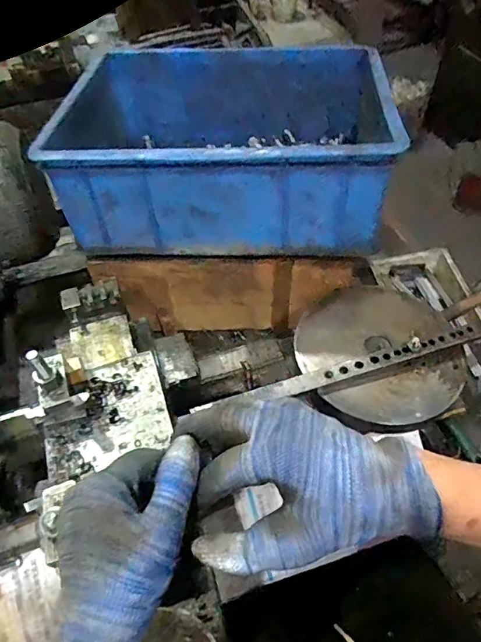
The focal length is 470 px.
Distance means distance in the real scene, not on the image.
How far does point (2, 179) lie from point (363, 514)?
0.566m

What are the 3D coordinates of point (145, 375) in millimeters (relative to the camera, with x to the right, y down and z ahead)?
(-93, 54, 459)

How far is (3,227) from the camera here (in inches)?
23.67

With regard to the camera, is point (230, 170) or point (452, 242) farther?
point (452, 242)

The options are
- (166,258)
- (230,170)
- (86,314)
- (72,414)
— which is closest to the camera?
(72,414)

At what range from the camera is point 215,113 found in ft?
2.357

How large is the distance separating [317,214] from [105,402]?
0.313 m

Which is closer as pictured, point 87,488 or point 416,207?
point 87,488

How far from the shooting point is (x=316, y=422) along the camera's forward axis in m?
0.267

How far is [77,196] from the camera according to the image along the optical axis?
53.5 cm

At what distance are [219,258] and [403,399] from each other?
28.3 cm

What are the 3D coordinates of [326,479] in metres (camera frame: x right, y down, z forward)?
(0.046, 0.084, 0.246)

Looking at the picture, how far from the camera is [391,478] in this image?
0.261m

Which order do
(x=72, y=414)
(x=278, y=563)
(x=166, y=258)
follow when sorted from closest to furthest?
(x=278, y=563), (x=72, y=414), (x=166, y=258)

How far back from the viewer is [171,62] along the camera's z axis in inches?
26.79

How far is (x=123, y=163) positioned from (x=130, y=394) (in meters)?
0.245

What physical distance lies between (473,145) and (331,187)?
1869mm

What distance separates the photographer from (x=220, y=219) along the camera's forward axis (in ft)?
1.806

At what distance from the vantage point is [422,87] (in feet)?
7.297

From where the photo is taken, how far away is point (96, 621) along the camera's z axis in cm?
23.1

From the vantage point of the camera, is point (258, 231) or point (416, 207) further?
point (416, 207)

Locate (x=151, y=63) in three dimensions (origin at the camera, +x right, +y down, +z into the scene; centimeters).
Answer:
(-13.1, -37.8, 68.3)

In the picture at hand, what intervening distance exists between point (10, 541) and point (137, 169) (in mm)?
396
